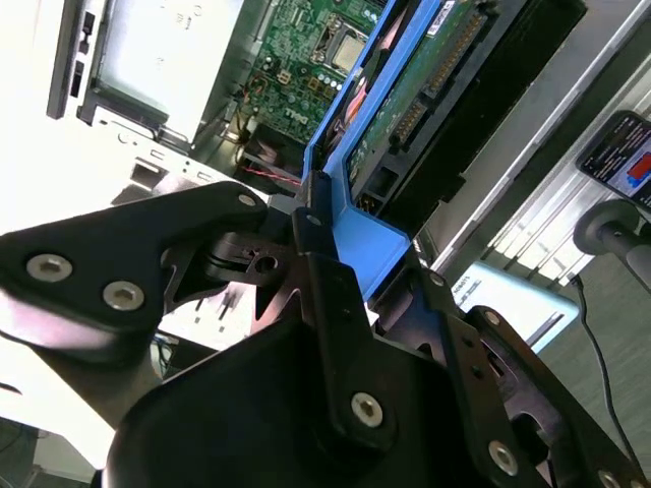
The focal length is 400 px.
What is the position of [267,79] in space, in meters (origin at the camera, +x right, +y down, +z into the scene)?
(-0.061, -0.171, 0.423)

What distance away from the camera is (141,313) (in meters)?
0.067

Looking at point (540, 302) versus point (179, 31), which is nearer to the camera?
point (179, 31)

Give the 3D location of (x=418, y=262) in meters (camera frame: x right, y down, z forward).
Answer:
(0.031, 0.007, 0.135)

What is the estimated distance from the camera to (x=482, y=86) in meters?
0.114

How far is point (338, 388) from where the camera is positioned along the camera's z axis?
0.066m

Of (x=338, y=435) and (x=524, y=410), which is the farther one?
(x=524, y=410)

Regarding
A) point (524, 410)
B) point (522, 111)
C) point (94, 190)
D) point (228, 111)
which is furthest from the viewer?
point (94, 190)

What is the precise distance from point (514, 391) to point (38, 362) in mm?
105

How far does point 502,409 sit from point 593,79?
0.292m

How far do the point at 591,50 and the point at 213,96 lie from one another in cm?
28.7

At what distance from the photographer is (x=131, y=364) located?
6.9 cm

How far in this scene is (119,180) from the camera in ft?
1.648

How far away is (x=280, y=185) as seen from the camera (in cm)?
33.3

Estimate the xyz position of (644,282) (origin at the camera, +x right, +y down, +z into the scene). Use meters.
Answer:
(0.377, 0.048, 0.470)

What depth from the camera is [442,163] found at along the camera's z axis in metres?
0.126

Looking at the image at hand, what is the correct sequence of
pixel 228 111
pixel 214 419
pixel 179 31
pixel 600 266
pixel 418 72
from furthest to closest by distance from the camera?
1. pixel 600 266
2. pixel 228 111
3. pixel 179 31
4. pixel 418 72
5. pixel 214 419

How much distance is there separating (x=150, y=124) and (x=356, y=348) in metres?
0.284

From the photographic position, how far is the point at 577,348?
1.859 m

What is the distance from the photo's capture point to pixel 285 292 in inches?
3.95

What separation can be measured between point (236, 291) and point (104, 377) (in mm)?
525

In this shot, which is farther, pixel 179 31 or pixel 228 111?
pixel 228 111

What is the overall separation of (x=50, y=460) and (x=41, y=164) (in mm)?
2321
